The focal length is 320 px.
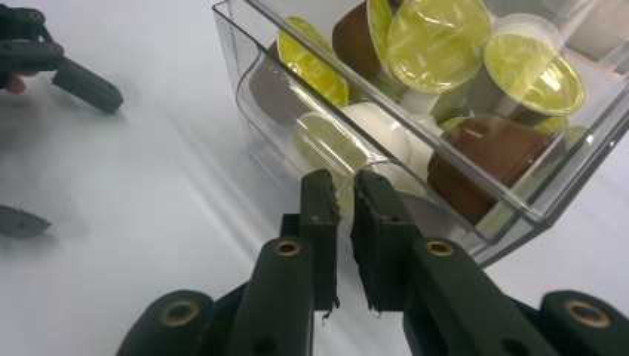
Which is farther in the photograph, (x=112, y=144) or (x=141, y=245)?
(x=112, y=144)

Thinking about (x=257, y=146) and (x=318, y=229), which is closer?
(x=318, y=229)

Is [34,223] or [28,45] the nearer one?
[34,223]

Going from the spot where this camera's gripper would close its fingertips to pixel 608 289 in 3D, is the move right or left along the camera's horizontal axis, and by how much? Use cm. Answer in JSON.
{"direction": "right", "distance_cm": 16.4}

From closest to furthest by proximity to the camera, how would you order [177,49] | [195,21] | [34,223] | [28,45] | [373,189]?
[373,189] → [34,223] → [28,45] → [177,49] → [195,21]

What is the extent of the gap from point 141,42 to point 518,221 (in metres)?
0.32

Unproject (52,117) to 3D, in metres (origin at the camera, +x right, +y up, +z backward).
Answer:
(-0.194, 0.044, -0.237)

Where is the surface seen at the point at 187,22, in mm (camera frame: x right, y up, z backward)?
(-120, 147, -305)

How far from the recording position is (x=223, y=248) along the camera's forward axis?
0.625 feet

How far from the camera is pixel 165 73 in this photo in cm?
26.7

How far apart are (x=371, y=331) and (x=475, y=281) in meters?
0.13

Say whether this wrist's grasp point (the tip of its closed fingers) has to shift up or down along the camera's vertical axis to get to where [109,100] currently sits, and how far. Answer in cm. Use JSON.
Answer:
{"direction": "up", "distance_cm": 6.1}

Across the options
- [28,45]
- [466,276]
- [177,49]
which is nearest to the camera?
[466,276]

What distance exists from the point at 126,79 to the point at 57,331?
188 millimetres

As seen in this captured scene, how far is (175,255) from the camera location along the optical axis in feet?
0.61

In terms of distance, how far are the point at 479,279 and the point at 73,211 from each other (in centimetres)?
22.7

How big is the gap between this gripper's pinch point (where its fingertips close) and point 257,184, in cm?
11.2

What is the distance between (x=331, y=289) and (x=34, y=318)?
0.18 m

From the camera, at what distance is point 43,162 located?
0.22m

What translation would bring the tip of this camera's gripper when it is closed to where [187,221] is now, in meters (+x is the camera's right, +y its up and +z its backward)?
(-0.087, -0.021, -0.086)

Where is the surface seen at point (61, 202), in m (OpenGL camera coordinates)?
(-0.159, -0.016, -0.201)

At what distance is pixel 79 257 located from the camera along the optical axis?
184 millimetres

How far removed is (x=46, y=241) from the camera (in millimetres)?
188

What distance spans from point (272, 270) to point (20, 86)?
25.1 centimetres

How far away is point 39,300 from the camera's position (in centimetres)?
17.1

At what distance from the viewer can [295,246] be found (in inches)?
2.81

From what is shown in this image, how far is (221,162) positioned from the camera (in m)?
0.22
